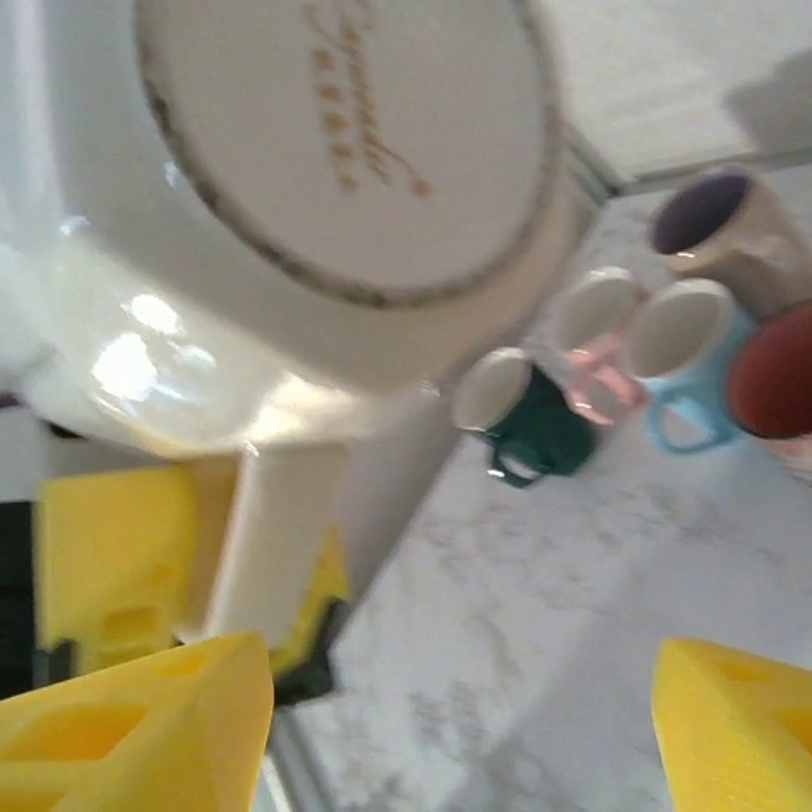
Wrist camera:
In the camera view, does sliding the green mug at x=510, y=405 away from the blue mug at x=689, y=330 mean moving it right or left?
Left.
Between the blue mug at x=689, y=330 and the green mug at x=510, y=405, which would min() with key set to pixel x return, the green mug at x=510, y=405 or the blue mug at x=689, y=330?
The green mug.
